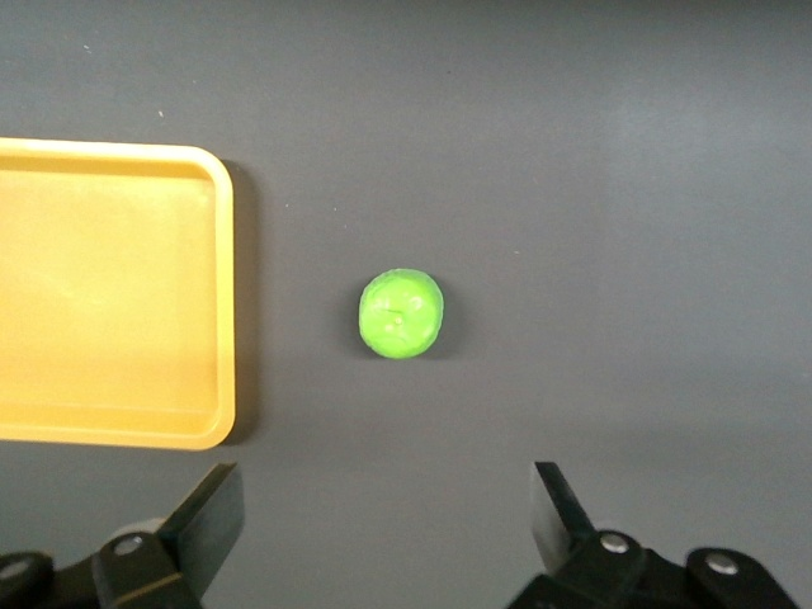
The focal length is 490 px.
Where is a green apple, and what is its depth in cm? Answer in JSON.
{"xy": [401, 301], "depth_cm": 38.4}
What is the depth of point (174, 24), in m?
0.417
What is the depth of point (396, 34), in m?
0.415
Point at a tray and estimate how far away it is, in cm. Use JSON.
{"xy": [117, 231], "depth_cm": 44.3}
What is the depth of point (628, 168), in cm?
42.7
